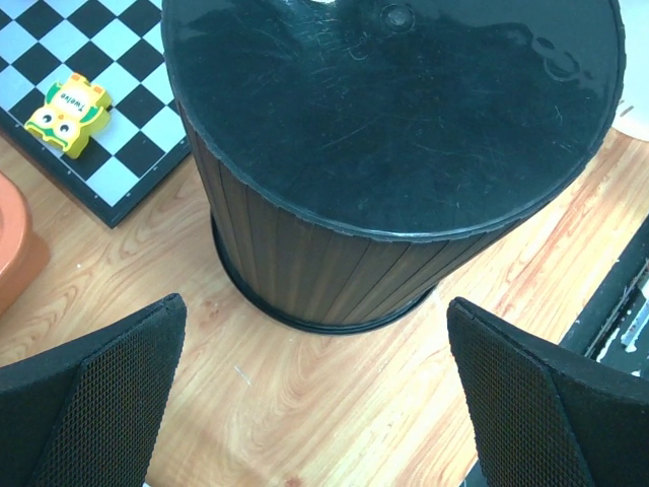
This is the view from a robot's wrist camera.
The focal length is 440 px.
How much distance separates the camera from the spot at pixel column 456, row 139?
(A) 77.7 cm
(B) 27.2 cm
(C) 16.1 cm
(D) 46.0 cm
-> C
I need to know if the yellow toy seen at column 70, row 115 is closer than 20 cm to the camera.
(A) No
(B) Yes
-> A
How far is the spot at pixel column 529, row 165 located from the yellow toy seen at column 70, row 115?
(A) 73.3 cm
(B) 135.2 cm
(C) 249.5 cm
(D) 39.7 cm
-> D
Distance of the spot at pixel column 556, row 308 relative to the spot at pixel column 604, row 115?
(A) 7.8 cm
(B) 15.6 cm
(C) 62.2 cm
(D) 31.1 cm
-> D
